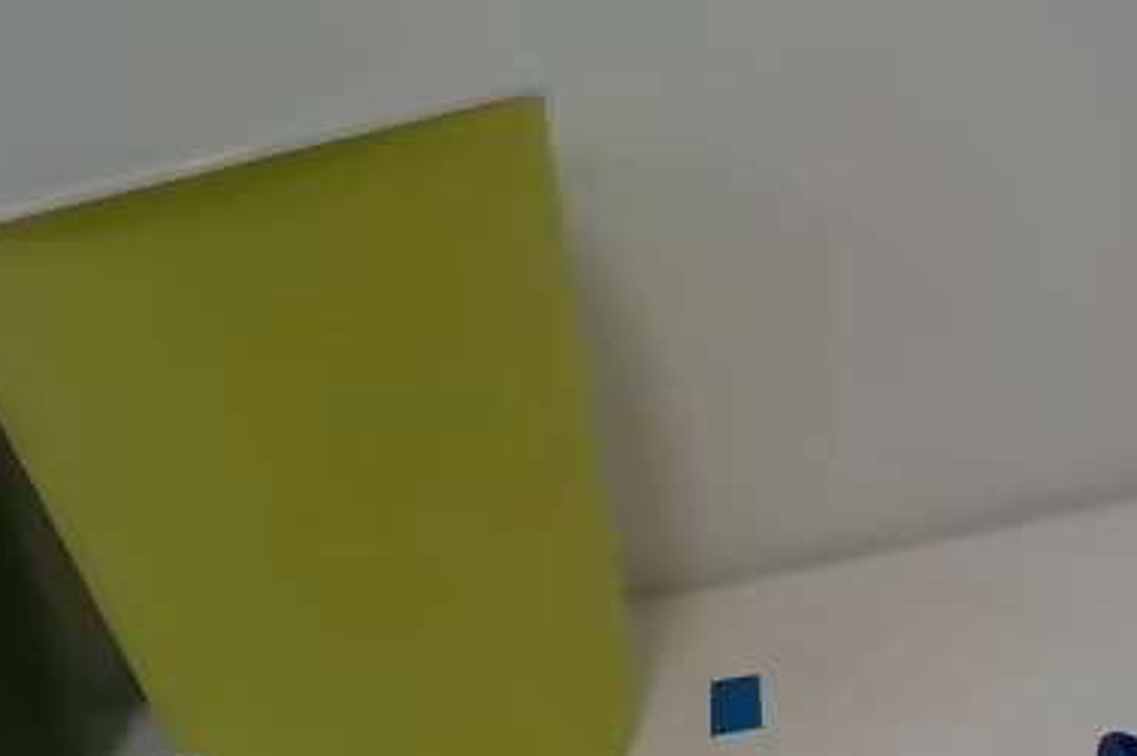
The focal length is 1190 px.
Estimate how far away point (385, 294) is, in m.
0.313
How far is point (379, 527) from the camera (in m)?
0.334
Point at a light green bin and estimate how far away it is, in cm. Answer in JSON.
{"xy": [328, 512], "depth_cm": 32.7}
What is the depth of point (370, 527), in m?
0.333
